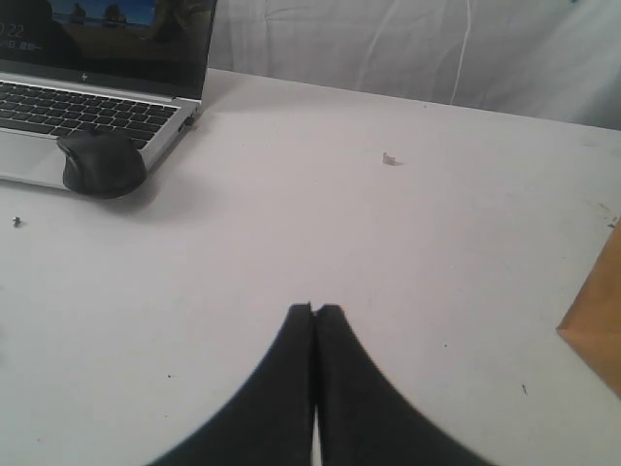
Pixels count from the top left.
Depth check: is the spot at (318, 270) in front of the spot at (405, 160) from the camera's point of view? yes
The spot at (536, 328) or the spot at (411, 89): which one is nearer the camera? the spot at (536, 328)
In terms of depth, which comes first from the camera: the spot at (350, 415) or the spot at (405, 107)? the spot at (350, 415)
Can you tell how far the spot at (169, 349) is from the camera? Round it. around 31 centimeters
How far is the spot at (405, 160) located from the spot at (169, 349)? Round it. around 33 centimeters
